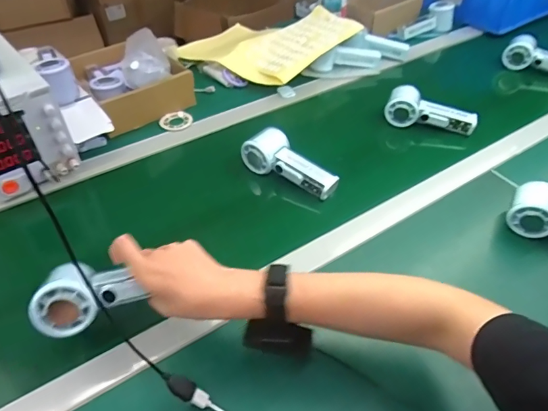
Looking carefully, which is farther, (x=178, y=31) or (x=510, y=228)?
(x=178, y=31)

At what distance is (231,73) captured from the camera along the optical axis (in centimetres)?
87.0

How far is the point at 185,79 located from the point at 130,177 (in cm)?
23.7

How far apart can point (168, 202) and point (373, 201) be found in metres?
0.494

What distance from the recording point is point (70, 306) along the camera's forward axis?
407mm

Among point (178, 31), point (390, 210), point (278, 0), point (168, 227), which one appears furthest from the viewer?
point (178, 31)

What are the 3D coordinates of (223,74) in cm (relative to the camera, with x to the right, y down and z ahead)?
(-10.7, -27.6, 87.5)

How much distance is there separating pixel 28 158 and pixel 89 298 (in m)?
0.299

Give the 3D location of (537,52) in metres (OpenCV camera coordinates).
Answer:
(0.593, -0.344, 0.946)

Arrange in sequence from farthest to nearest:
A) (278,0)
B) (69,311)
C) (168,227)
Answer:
1. (278,0)
2. (168,227)
3. (69,311)

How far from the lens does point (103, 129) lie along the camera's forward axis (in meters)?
0.681

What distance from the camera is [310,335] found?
17.13 inches

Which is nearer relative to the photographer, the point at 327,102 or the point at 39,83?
the point at 39,83

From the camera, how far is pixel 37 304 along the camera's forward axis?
395 mm

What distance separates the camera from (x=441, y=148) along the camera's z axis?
800 mm

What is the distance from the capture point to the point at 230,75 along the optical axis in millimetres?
872

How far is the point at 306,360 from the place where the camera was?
436 millimetres

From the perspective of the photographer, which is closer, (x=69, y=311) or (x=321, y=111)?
(x=69, y=311)

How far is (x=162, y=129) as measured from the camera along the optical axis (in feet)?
2.523

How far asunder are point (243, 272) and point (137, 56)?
47.7 cm

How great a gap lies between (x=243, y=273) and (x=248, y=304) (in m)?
0.036

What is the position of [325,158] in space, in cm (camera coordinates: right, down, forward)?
(12.7, -11.8, 103.7)

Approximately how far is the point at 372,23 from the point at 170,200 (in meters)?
0.684
